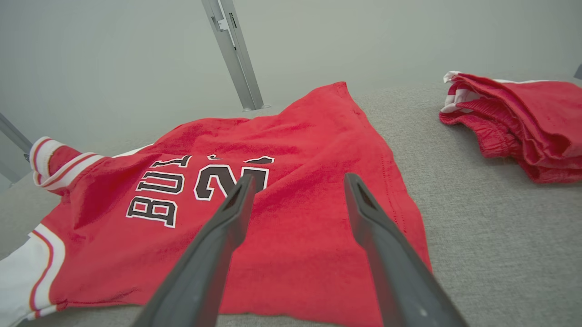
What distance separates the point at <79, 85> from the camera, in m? 0.726
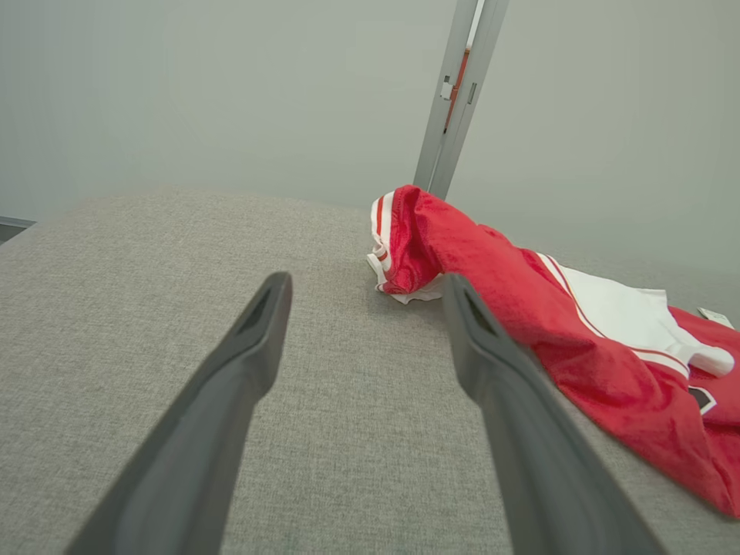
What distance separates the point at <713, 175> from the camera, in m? 0.725
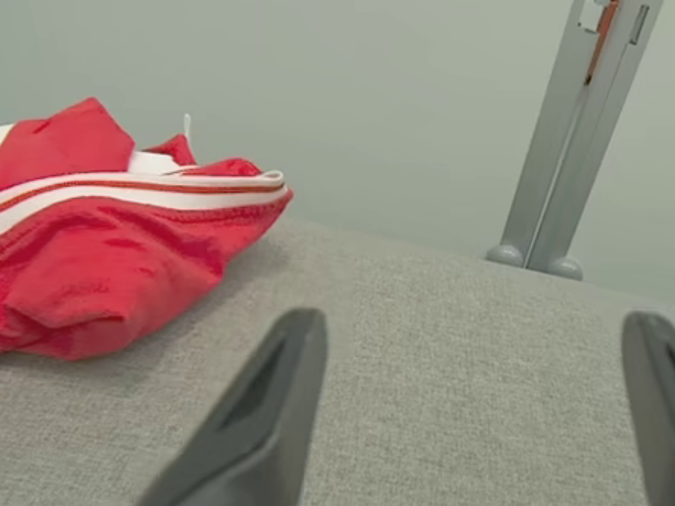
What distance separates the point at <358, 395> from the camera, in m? 0.301
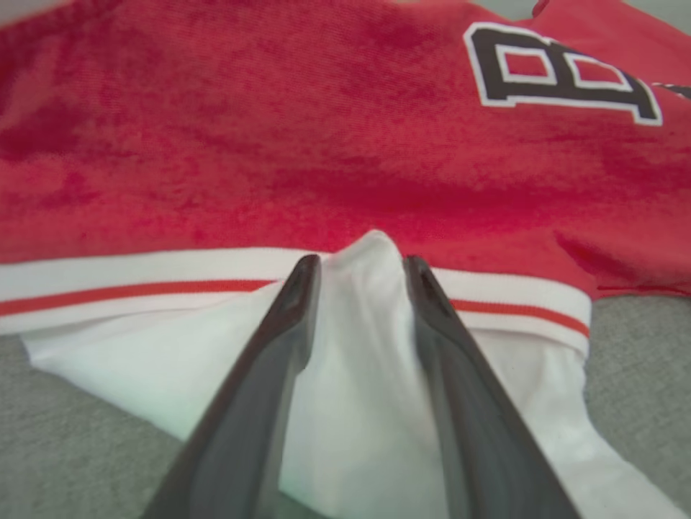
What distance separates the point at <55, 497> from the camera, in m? 0.082
